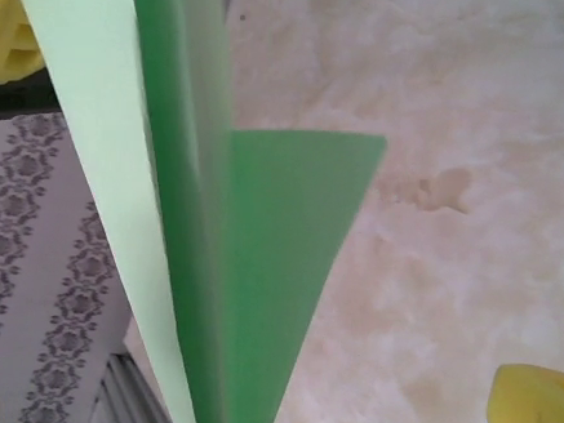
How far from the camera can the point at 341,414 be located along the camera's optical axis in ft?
1.065

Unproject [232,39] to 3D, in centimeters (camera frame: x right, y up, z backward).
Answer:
(-6.9, 24.2, -70.2)

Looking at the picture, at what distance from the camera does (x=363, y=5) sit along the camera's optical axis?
0.441 metres

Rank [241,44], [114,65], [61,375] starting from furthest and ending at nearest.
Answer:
1. [61,375]
2. [241,44]
3. [114,65]

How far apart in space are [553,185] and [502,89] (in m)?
0.069

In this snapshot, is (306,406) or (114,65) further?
(306,406)

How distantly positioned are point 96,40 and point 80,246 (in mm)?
681

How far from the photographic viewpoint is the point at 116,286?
74.1 centimetres

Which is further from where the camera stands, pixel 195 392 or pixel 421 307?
pixel 421 307

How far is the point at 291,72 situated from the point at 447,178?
0.855ft

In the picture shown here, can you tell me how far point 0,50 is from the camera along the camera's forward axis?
120 millimetres

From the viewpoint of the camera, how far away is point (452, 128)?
0.316m

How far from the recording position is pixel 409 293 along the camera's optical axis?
1.008 feet

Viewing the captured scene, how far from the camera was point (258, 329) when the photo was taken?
121 mm

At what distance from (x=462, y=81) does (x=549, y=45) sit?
54 mm

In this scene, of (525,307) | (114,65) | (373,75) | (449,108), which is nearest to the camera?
(114,65)

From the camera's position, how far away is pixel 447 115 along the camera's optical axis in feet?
1.057

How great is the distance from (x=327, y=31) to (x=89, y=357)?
0.565 metres

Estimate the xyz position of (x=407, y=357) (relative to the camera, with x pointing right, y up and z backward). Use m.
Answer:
(0.070, -0.083, -0.295)

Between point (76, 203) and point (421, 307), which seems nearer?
point (421, 307)

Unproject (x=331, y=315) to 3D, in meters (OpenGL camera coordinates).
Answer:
(0.033, -0.072, -0.360)

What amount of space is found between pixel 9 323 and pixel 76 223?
16.6 centimetres

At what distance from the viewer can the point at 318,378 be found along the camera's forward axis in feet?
1.153
